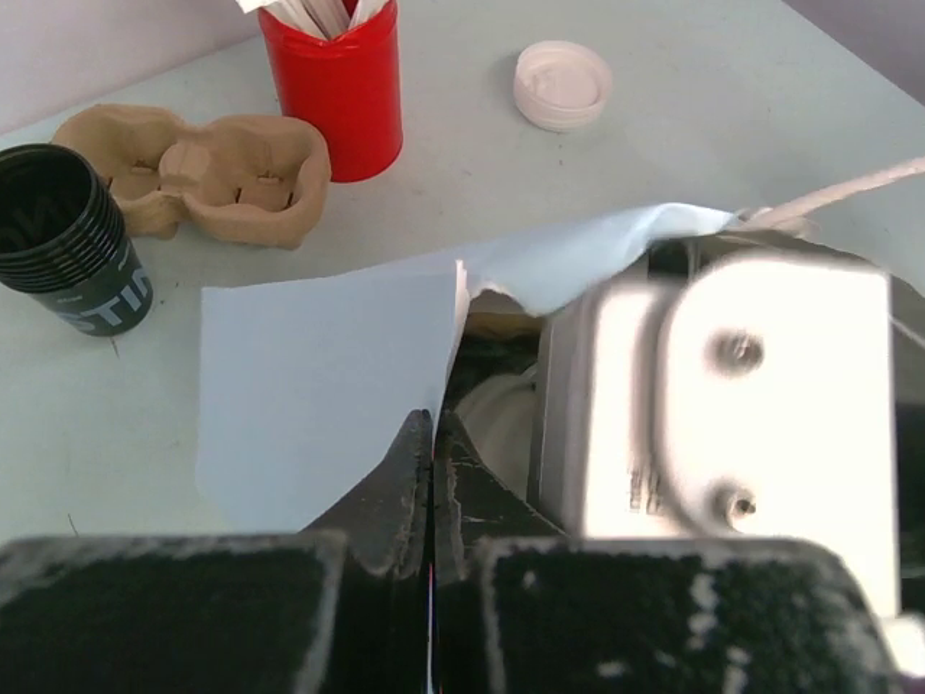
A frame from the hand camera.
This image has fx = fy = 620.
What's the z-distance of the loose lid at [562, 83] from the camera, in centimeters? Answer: 59.1 centimeters
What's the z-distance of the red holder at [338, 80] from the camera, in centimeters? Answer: 46.2 centimeters
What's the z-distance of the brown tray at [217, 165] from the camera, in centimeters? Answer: 49.2 centimeters
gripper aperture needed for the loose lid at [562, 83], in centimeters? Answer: 9.4 centimeters
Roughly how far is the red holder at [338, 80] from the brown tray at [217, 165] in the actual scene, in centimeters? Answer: 11.9 centimeters
